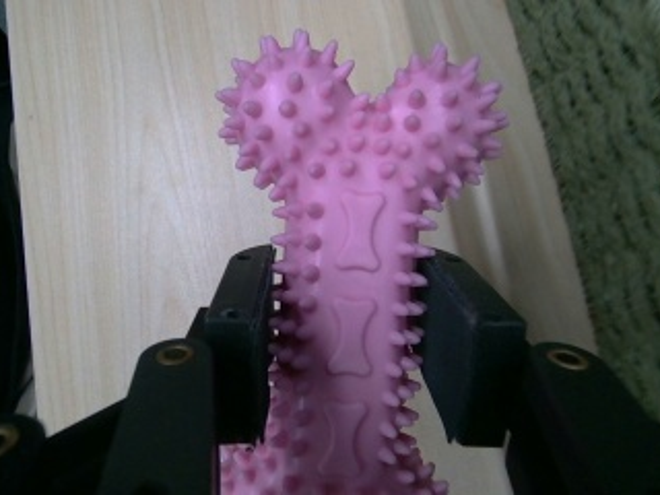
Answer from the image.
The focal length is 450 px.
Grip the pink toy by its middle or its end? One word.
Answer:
Middle
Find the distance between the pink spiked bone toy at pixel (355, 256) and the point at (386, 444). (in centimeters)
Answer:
3.4
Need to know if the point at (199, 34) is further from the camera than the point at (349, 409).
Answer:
yes
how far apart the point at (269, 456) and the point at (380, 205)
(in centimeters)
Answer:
5.1
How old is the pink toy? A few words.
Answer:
Can't tell from the photo.
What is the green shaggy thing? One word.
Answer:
Carpet
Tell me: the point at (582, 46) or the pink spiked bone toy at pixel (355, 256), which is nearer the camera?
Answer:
pink spiked bone toy at pixel (355, 256)
